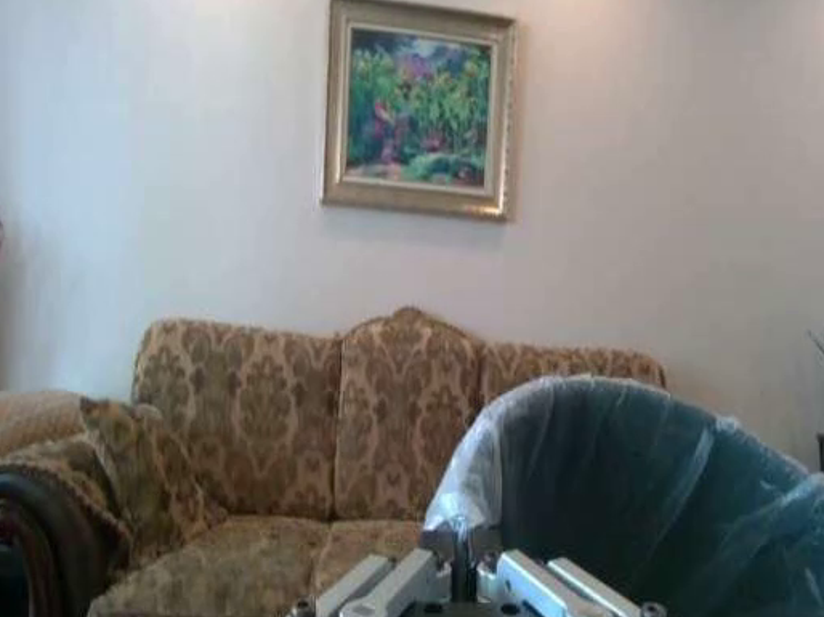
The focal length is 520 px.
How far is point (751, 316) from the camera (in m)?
2.440
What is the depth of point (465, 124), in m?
2.252
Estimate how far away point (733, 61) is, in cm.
239.0
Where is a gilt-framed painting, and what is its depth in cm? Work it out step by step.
Location: (417, 72)
Endpoints: (328, 102), (510, 110)
Size in the image = sqrt((510 - 328)^2 + (110 - 102)^2) = 182 px
Actual size: about 78.2 cm
Distance = focal length * actual size / size in the image = 520 * 78.2 / 182 = 223.4 cm
